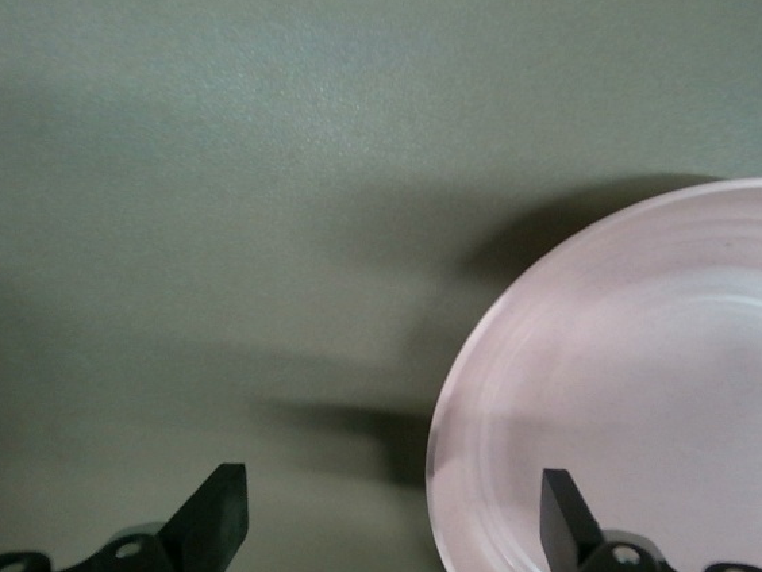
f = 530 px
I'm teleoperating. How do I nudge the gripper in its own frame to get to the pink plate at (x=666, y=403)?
Right by 9.9 cm / up by 2.1 cm / forward by 3.1 cm.

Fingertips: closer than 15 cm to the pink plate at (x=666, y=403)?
Yes.

